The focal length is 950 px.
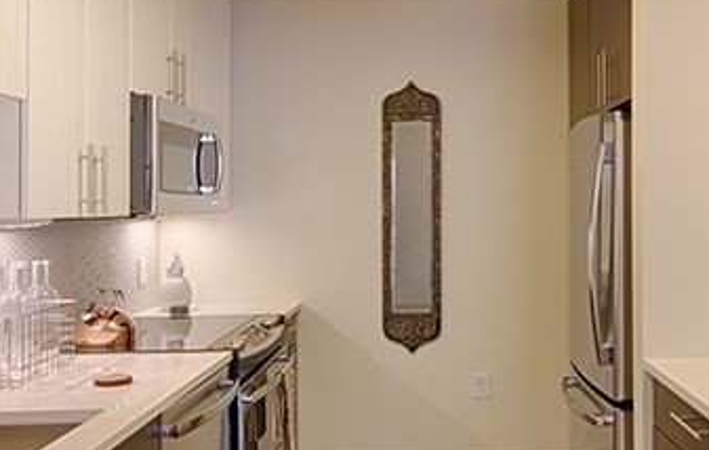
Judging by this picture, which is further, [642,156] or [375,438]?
[375,438]

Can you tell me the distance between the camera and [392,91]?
4.58 m

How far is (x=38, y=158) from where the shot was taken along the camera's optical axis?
99.7 inches

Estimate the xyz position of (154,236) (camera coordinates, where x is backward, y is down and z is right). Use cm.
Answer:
(-440, 5, -85)

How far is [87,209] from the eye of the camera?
2807 mm

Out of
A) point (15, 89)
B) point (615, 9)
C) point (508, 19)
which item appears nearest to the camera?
point (15, 89)

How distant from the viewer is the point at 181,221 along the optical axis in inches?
183

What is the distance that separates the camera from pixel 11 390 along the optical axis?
2.52 m

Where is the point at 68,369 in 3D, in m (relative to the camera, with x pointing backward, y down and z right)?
(-2.81, 0.40, -0.77)

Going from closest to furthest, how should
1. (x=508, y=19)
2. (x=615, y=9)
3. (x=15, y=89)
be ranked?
(x=15, y=89)
(x=615, y=9)
(x=508, y=19)

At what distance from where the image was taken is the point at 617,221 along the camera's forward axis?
283 cm

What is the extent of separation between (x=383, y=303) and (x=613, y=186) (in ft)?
6.25

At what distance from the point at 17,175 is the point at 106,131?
21.4 inches

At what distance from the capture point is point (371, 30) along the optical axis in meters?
4.59

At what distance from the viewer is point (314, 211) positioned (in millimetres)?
4623

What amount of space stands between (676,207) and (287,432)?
2.14 meters

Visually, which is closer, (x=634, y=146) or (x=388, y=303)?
(x=634, y=146)

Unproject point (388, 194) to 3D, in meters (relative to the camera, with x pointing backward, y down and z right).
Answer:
(-4.58, -0.15, 0.17)

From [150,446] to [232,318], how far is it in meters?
1.52

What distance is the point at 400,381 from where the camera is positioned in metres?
4.59

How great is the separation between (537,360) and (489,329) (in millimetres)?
285

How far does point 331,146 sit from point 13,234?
186 centimetres

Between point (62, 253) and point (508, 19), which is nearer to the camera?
point (62, 253)
